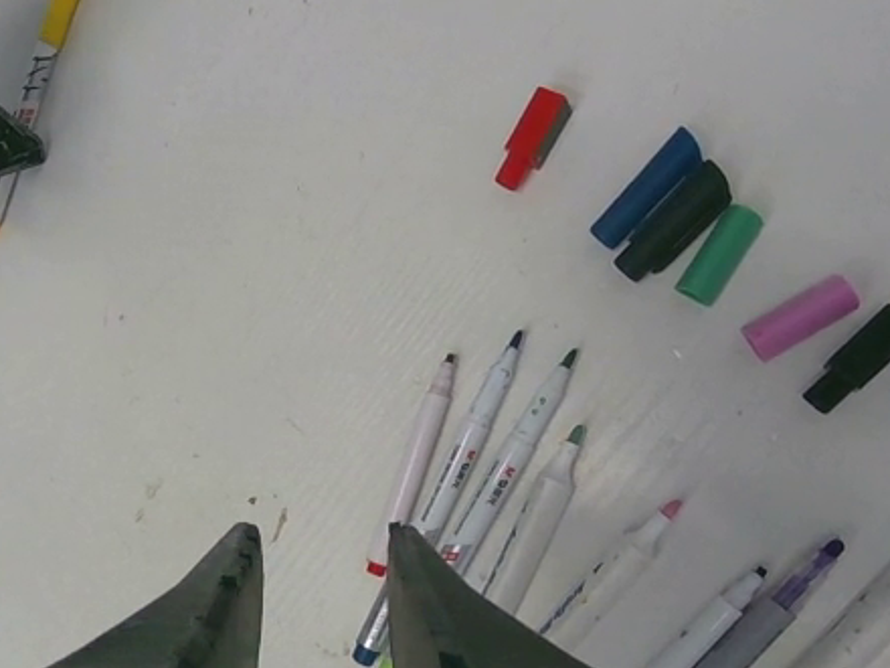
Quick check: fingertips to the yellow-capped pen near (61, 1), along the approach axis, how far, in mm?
332 millimeters
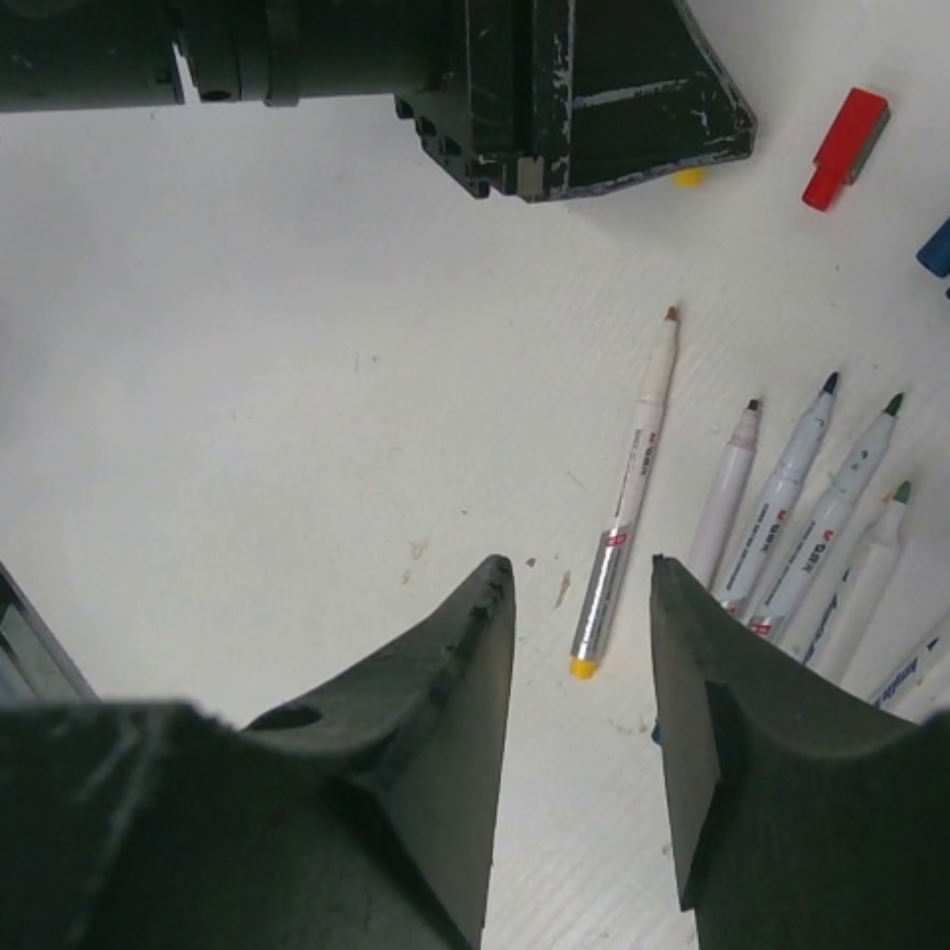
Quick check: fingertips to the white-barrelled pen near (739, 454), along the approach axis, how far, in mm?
84 millimeters
